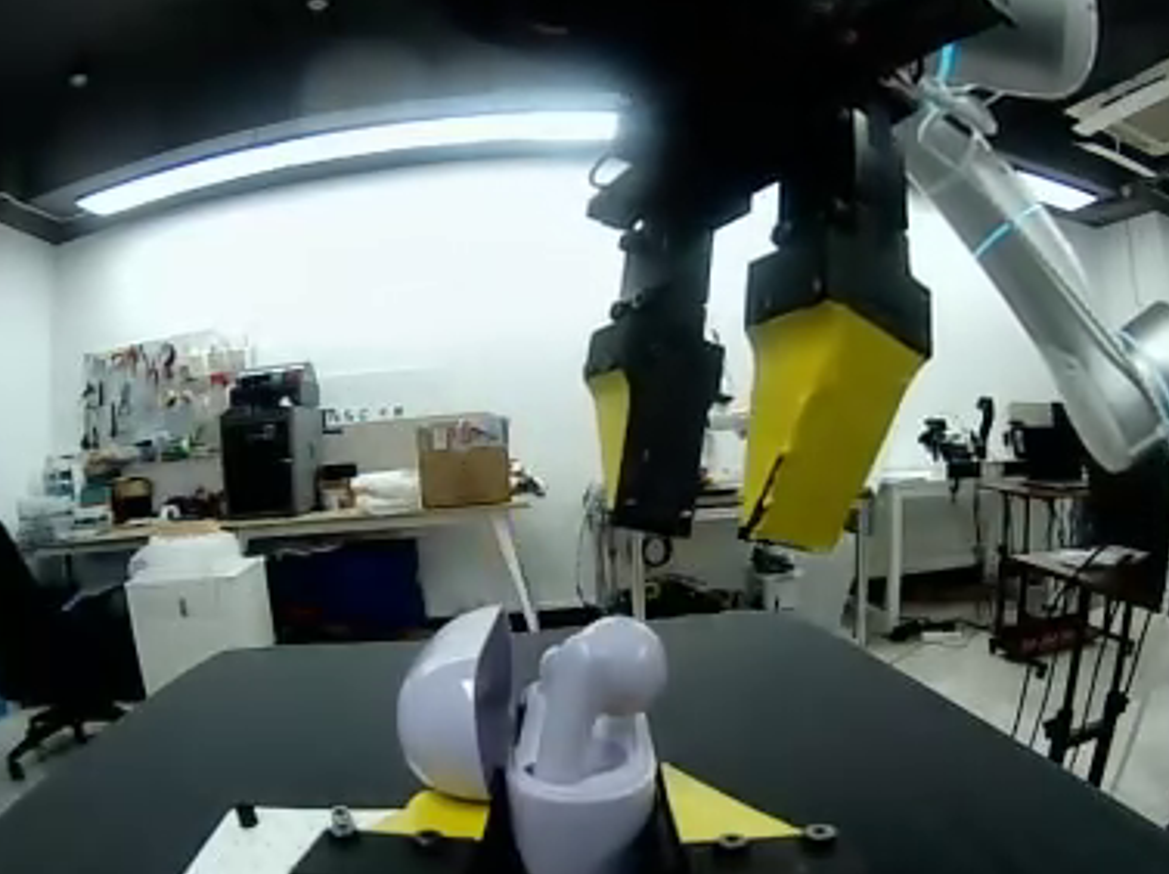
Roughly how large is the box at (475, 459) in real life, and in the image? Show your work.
Real size ≈ 34.0 cm
Edge pixels: (418, 465), (508, 457)
Apparent size = sqrt((508 - 418)^2 + (465 - 457)^2) = 90 px
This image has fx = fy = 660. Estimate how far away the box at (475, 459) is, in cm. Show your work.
Distance = focal length * real size / apparent size = 660 * 34.0 / 90 = 249.3 cm
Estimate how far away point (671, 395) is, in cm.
14.5
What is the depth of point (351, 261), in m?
2.940
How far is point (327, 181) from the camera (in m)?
2.886
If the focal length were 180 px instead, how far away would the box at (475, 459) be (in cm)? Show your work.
Distance = focal length * real size / apparent size = 180 * 34.0 / 90 = 68.0 cm
